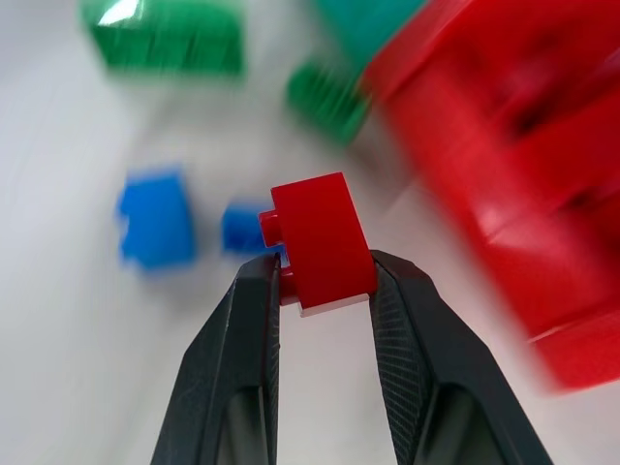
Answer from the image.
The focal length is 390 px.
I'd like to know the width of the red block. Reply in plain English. Somewhere near 0.020m.
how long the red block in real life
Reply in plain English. I'd put the red block at 0.032m.
